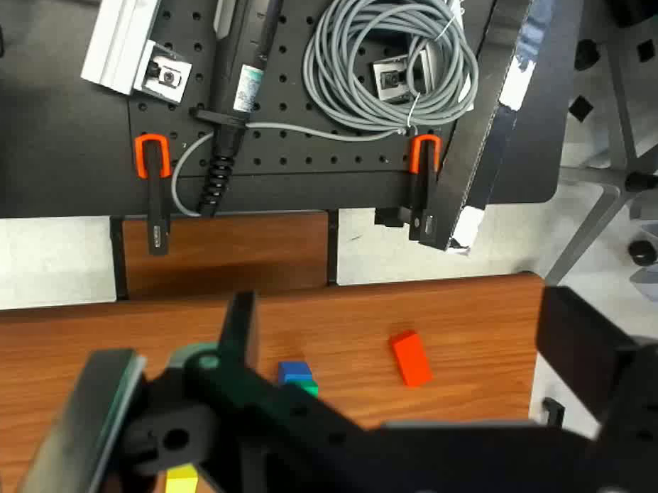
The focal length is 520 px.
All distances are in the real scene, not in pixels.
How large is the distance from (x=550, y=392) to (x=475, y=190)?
136.6 cm

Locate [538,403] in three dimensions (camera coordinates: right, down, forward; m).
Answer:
(0.674, 0.509, 1.698)

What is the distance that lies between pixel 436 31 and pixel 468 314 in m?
0.308

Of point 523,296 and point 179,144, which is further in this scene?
point 523,296

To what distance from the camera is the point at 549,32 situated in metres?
0.554

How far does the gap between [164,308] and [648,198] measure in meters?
0.835

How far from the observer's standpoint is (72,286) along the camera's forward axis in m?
1.215

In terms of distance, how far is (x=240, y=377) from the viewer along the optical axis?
0.351 ft

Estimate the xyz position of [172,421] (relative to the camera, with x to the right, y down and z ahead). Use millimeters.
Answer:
(-33, 37, 109)

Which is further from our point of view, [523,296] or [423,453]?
[523,296]

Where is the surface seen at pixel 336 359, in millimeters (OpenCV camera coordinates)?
(8, 125, 574)

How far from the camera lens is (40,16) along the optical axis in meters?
0.429

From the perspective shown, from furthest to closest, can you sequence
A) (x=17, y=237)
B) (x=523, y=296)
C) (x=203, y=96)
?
(x=17, y=237) > (x=523, y=296) > (x=203, y=96)

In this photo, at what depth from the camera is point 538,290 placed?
623 millimetres

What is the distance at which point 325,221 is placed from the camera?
2.677 feet

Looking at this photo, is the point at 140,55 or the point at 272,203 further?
the point at 272,203

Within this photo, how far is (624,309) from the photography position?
1688 mm

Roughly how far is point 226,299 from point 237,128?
7.01 inches

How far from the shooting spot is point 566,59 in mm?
568

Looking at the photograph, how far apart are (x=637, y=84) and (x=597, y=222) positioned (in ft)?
1.352

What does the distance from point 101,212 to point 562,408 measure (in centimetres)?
161.5

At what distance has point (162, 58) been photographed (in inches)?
17.80

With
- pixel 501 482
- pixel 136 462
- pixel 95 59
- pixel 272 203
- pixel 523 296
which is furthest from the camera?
pixel 523 296
